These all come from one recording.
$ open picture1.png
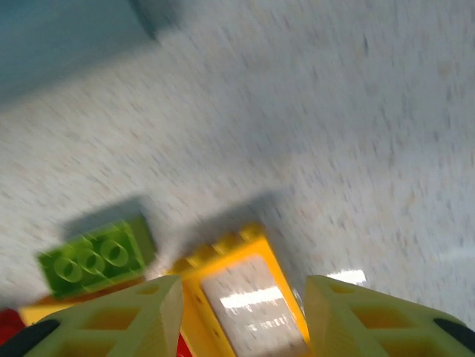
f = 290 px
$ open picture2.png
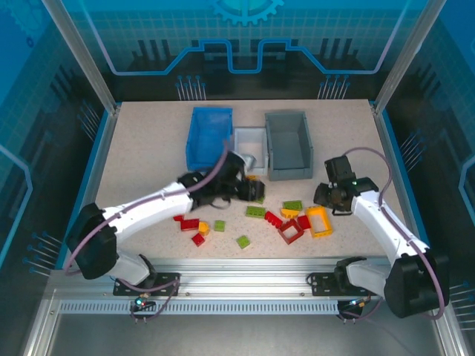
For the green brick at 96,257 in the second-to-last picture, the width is 34 millimeters.
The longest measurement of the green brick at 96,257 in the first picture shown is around 66 millimeters.
